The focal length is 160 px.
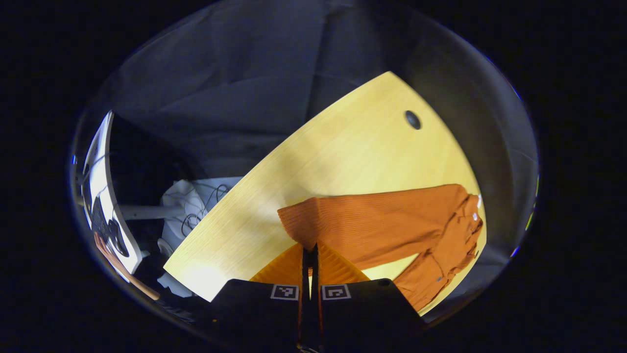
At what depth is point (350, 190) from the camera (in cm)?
22.0

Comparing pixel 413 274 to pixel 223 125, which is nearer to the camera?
pixel 413 274

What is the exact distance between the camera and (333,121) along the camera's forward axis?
0.231 meters

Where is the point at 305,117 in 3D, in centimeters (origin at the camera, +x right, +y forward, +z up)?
(-2.5, 60.7, 29.8)

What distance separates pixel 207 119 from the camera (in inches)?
17.93

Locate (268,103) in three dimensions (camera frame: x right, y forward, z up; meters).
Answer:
(-0.152, 0.476, 0.307)

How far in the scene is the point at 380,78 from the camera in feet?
0.902

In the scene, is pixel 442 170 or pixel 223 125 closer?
pixel 442 170

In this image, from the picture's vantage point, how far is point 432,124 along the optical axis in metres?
0.287

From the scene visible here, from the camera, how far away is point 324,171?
21.7 centimetres

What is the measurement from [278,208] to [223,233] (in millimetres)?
90

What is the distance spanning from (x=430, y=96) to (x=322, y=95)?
0.370 metres

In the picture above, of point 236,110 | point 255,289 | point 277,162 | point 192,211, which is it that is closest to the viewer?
point 255,289

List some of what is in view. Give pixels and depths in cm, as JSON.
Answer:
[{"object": "yellow wooden table", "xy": [352, 152], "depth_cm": 22.9}, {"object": "orange button-up shirt", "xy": [392, 225], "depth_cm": 22.3}]

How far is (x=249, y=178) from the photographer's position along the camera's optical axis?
0.196 m

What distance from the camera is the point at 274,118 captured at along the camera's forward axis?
57.2 cm

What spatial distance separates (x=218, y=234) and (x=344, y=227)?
177mm

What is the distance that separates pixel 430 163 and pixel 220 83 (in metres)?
0.595
